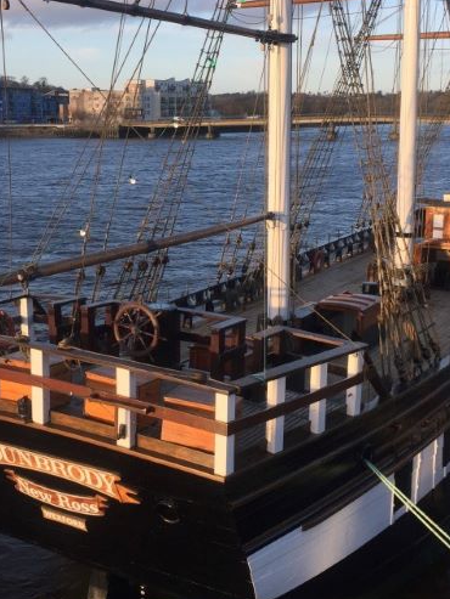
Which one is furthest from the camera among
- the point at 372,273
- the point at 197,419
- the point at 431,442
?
the point at 372,273

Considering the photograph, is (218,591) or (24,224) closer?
(218,591)

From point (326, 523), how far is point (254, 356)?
7.59 ft

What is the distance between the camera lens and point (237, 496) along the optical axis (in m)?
6.99

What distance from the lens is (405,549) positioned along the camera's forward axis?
10592 millimetres

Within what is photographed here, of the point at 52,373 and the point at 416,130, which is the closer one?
the point at 52,373

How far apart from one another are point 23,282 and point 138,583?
3.58 m

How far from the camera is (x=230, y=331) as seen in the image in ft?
30.8

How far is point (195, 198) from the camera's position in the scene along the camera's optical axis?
57021mm

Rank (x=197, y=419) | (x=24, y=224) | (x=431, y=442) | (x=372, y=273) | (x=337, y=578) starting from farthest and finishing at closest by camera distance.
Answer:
(x=24, y=224) → (x=372, y=273) → (x=431, y=442) → (x=337, y=578) → (x=197, y=419)

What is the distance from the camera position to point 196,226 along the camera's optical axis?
42.8 meters

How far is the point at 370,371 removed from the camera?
339 inches

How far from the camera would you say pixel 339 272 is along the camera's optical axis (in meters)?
17.7

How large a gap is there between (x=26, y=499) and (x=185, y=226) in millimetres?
35540

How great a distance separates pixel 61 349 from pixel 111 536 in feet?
6.84

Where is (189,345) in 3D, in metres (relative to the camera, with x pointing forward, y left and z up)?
(11.19, 0.53, -0.68)

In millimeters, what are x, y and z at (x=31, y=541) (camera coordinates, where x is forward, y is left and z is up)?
(8905, 2273, -2827)

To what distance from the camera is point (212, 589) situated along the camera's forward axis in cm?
772

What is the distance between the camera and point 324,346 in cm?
1055

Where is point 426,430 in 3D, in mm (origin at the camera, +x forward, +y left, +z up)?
(10289, -2693, -1753)

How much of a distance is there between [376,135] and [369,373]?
16.5ft

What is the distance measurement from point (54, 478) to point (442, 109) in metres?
23.3

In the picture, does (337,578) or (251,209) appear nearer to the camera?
(337,578)
